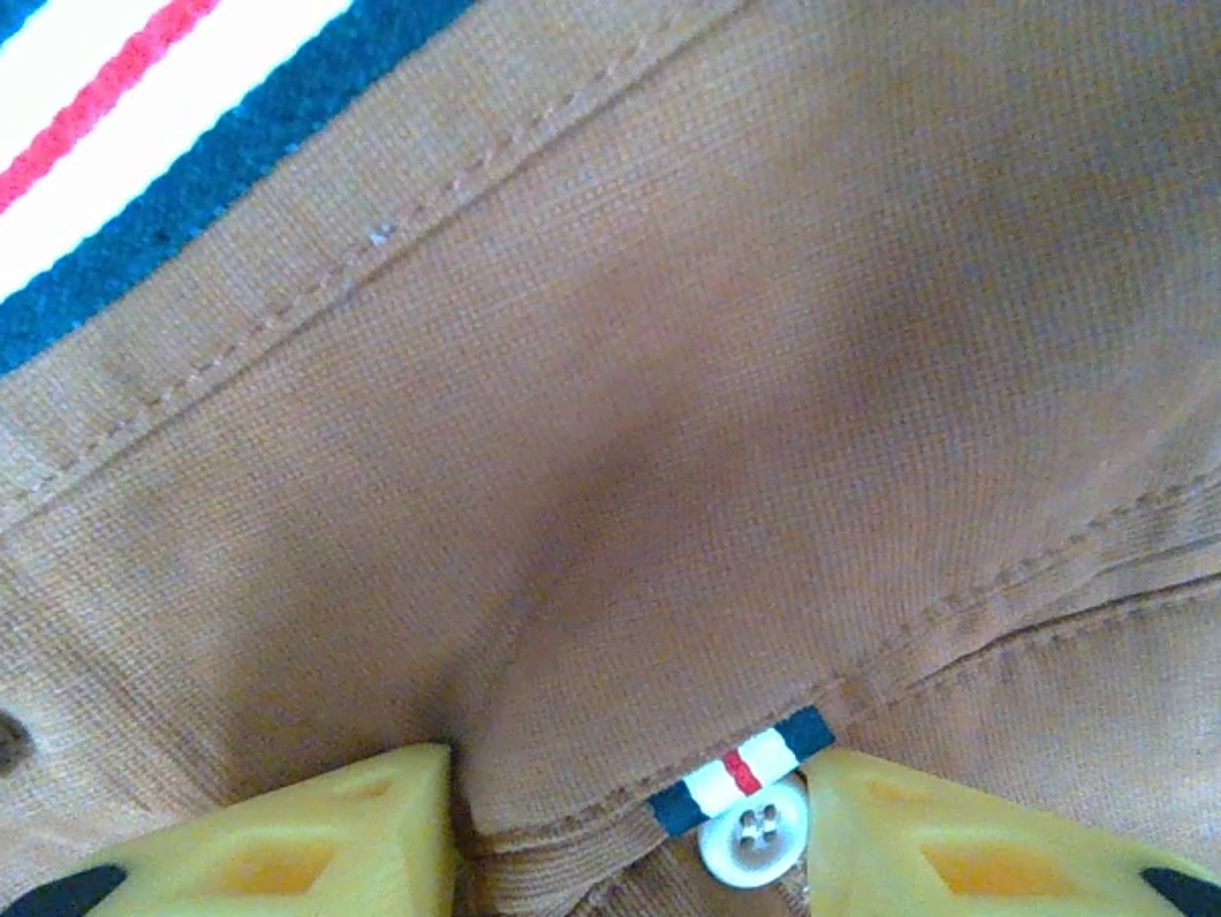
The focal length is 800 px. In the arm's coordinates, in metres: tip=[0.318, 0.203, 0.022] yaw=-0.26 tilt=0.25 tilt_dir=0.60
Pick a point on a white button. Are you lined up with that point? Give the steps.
White button: at (757, 832)
Spot straight below the gripper: (630, 785)
Error right in the picture: about 0.012 m
Error up in the picture: about 0.000 m
Picture right, in the arm's axes = (cos(yaw), sin(yaw)) = (cos(-0.26), sin(-0.26)) = (0.966, -0.257)
Picture up, in the arm's axes = (-sin(yaw), cos(yaw)) = (0.257, 0.966)
Move = error right * picture right + error up * picture up = 0.012 * (0.966, -0.257) + 0.000 * (0.257, 0.966) = (0.012, -0.003) m
Goal = tip + move = (0.318, 0.203) + (0.012, -0.003) = (0.330, 0.200) m
Length of the move = sqrt(0.012^2 + (-0.003)^2) = 0.012 m
Lined up (within 0.02 m)? 0.012 < 0.02, so yes
